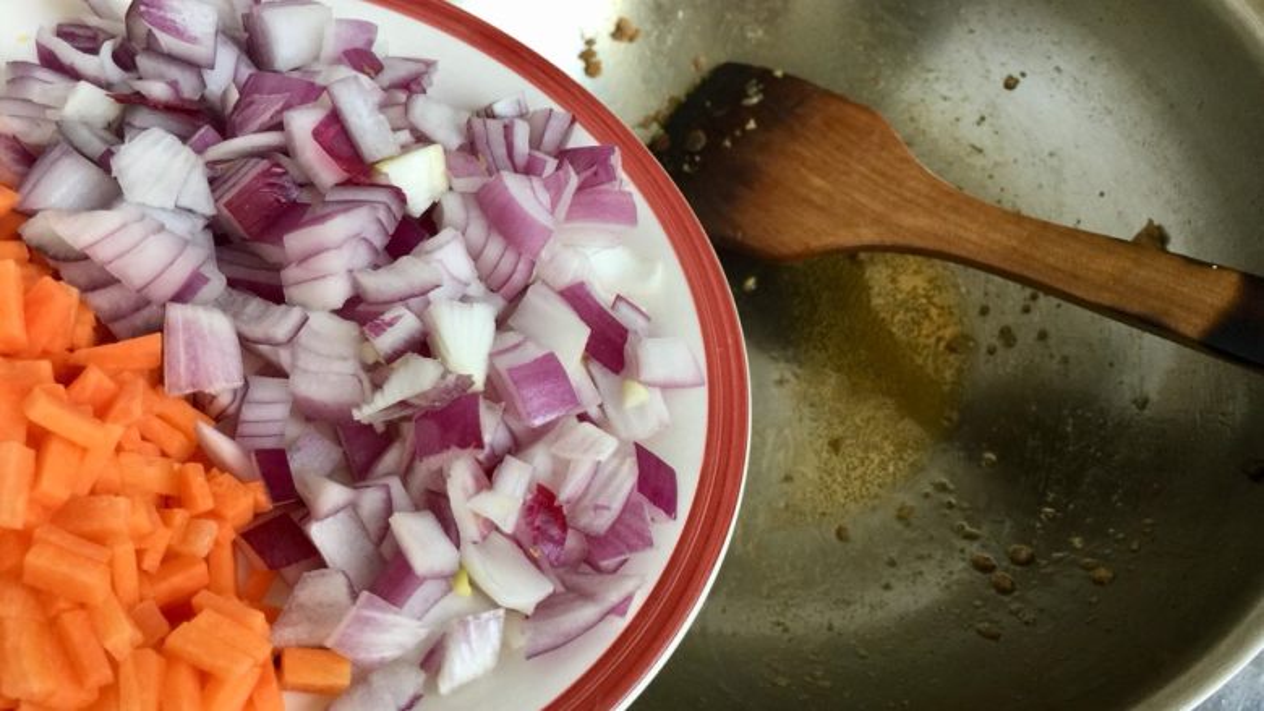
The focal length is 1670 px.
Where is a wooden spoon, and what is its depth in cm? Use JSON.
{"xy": [888, 200], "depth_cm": 44.8}
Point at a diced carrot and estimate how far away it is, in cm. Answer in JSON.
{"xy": [68, 420], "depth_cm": 32.4}
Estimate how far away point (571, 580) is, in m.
0.360
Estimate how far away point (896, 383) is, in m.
0.472
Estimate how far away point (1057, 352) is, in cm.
47.5
